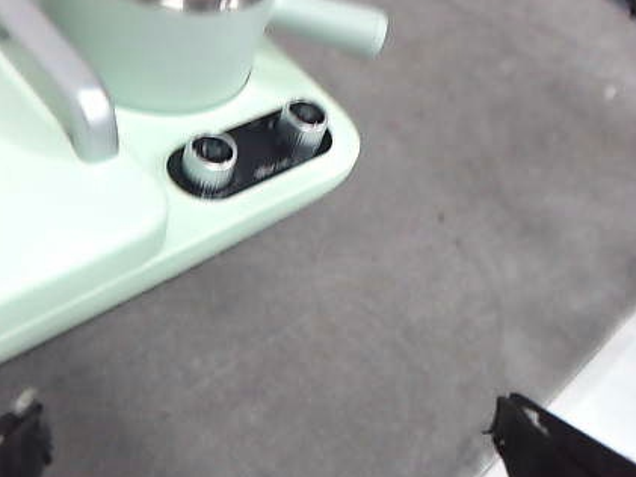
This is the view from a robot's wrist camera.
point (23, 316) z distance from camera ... 0.331 metres
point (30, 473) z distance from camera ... 0.112 metres
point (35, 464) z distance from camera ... 0.114 metres
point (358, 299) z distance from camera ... 0.490 metres
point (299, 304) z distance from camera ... 0.470 metres
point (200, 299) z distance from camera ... 0.446 metres
